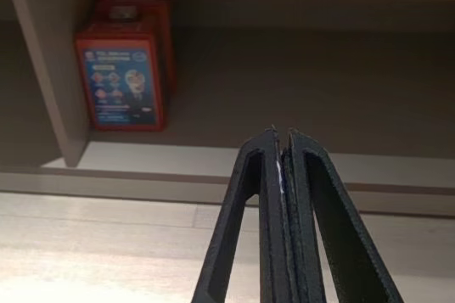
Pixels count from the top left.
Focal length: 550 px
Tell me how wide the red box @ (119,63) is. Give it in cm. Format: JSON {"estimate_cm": 13.9}
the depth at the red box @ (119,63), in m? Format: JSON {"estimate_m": 0.939}
